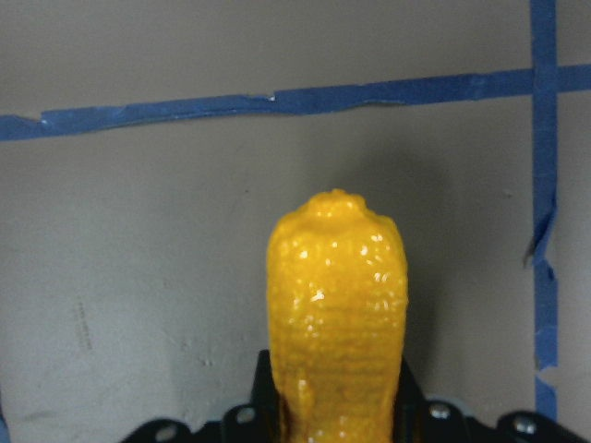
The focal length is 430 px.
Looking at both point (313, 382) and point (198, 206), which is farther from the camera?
point (198, 206)

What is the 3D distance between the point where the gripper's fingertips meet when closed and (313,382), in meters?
0.036

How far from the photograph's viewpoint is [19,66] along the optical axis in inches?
6.24

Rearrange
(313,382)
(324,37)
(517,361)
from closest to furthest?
1. (313,382)
2. (324,37)
3. (517,361)

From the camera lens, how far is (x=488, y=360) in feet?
0.592

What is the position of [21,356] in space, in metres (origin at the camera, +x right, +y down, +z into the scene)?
(-0.116, 0.057, 0.176)

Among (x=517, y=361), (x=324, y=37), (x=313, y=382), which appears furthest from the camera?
(x=517, y=361)

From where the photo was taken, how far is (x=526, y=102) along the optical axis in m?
0.165

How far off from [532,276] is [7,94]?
218mm

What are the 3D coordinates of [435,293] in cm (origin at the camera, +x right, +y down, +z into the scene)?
(5.5, 3.1, 17.5)

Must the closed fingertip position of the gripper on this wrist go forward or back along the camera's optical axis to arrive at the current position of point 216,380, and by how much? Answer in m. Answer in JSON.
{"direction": "forward", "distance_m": 0.019}

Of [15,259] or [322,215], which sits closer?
[322,215]

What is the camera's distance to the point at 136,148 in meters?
0.164

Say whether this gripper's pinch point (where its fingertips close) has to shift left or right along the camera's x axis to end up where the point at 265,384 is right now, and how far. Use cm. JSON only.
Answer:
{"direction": "left", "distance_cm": 2.2}

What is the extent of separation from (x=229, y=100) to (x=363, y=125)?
52 mm

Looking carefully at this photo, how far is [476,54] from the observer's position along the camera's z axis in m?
0.162

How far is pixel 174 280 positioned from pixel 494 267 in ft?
0.428

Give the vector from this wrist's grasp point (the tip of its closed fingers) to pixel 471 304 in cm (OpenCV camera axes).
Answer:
(6.0, -2.5, 1.7)

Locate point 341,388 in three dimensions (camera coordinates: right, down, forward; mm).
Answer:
(12, 51, 127)

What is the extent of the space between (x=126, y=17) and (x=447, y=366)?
0.188m

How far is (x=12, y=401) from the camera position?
0.586 ft

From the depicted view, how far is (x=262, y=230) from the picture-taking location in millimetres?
170

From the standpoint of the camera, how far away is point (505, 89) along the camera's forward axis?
0.538ft

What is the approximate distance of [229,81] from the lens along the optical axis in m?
0.161

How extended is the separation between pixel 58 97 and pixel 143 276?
0.075 meters

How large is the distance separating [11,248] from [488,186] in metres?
0.191

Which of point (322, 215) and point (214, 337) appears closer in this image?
point (322, 215)
